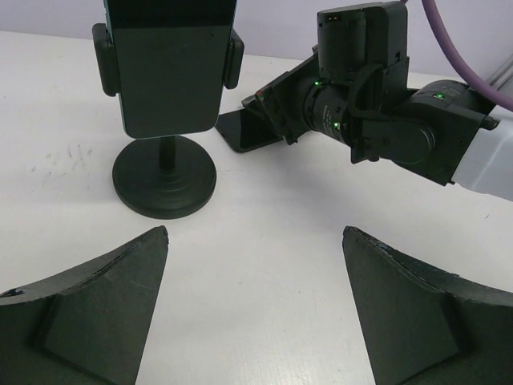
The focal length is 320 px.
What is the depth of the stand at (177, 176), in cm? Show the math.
True span: about 10.8 cm
Opposite edges: (113, 184), (215, 172)
Apparent span = sqrt((215 - 113)^2 + (184 - 172)^2) = 103 px
Distance from the camera = focal length * true span / apparent span = 320 * 10.8 / 103 = 33.6 cm
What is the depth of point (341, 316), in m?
0.32
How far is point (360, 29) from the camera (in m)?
0.24
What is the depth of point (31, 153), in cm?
33.1
